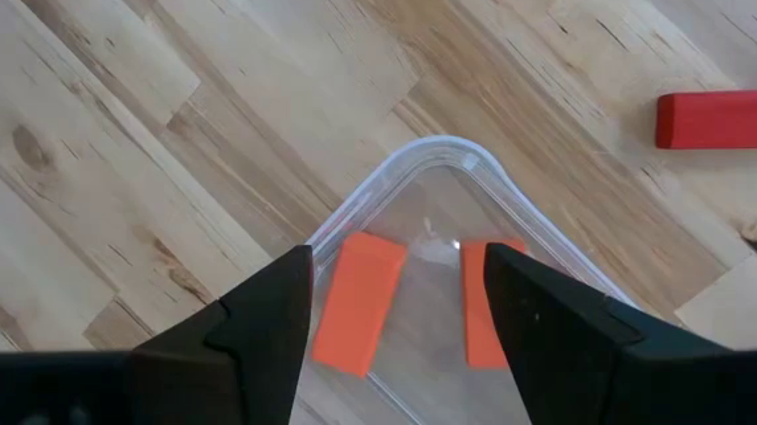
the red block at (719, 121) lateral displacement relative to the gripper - right: 14.3 cm
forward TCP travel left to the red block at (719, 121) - 8.7 cm
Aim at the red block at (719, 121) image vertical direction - up
